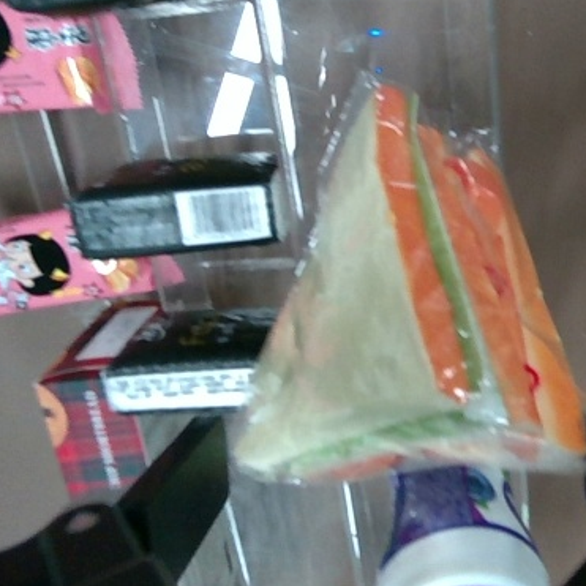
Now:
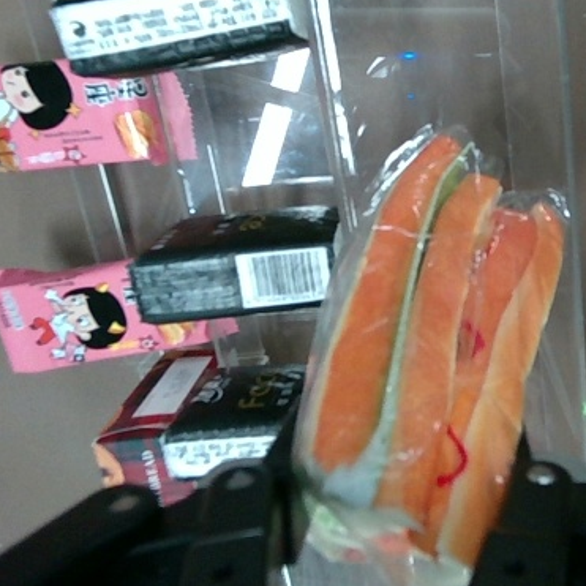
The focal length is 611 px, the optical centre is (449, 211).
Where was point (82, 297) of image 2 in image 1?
[25, 244]
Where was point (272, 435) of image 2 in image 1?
[213, 369]
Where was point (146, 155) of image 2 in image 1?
[89, 102]
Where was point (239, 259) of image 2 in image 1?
[179, 197]
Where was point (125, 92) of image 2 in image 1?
[68, 38]
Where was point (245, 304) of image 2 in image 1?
[185, 241]
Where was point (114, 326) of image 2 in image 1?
[57, 272]
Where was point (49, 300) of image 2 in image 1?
out of view
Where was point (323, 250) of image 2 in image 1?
[260, 190]
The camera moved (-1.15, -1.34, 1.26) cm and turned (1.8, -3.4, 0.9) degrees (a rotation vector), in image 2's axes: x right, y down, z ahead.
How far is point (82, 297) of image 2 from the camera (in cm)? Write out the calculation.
Same point in image 1: (25, 244)
Lens distortion: small
Without the rotation = (25, 244) rotated by (-1.8, 3.4, -0.9) degrees = (76, 268)
Disparity in y = 268 − 297 = -29 px
Pixels from centre = 268 − 211 = 57 px
Depth = (focal length × move down − pixels from centre × move ahead) ÷ disparity = (611 × (-1.34) − 57 × 1.26) ÷ (-29) = (-818.74 − 71.82) ÷ (-29) = -890.56 ÷ (-29) = 30.7 cm
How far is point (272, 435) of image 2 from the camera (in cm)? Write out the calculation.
Same point in image 1: (213, 369)
Lens distortion: small
Without the rotation = (213, 369) rotated by (-1.8, 3.4, -0.9) degrees = (255, 390)
Disparity in y = 390 − 435 = -45 px
Pixels from centre = 390 − 211 = 179 px
Depth = (focal length × move down − pixels from centre × move ahead) ÷ disparity = (611 × (-1.34) − 179 × 1.26) ÷ (-45) = (-818.74 − 225.54) ÷ (-45) = -1044.28 ÷ (-45) = 23.2 cm
